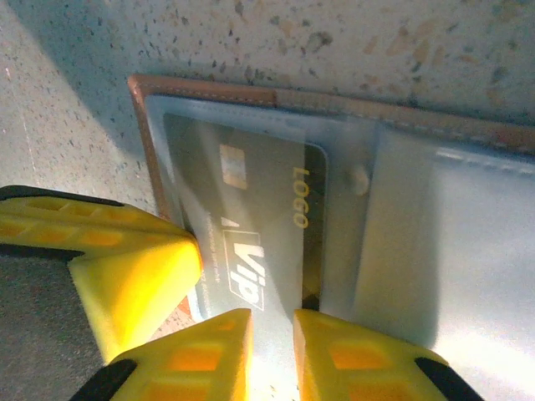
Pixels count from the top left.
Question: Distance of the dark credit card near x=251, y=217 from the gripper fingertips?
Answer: Estimated at 3.2 cm.

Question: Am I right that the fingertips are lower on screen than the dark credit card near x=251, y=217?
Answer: Yes.

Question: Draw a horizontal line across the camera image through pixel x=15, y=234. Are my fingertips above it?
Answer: No.

